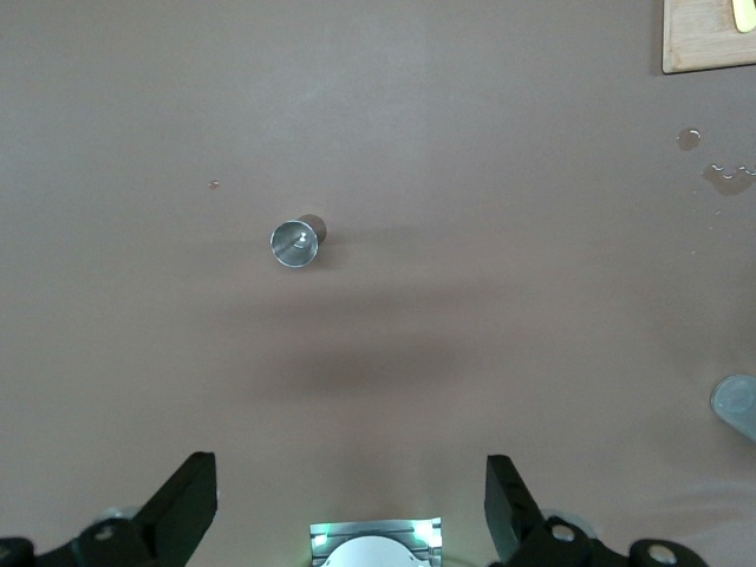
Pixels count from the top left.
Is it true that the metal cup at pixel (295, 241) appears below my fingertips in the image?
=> No.
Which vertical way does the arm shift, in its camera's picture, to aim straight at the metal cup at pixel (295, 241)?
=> Up.
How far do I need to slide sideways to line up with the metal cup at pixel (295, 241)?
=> 9.5 cm to the left.
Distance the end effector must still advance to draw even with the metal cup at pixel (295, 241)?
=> 40.0 cm.
